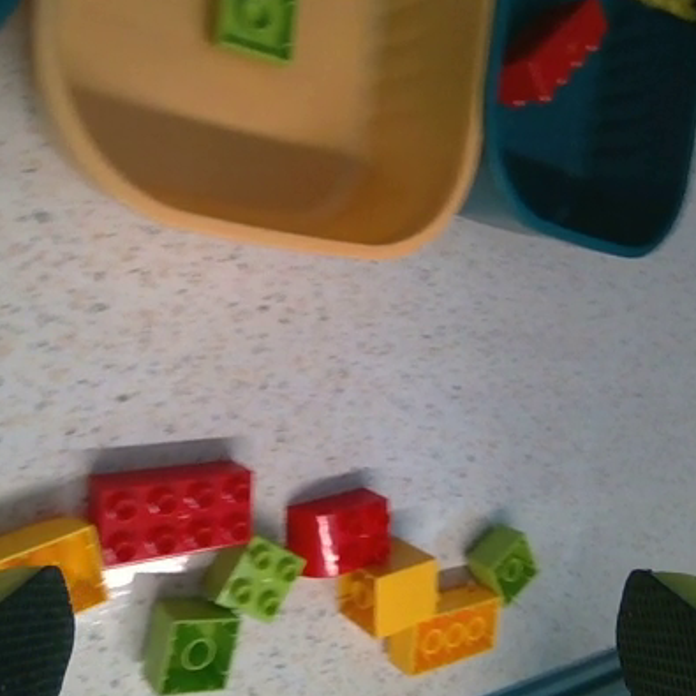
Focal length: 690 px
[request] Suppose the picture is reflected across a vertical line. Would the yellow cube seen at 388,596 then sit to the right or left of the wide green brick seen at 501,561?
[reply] right
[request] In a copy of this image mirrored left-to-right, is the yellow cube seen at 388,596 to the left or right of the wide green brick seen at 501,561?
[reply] right
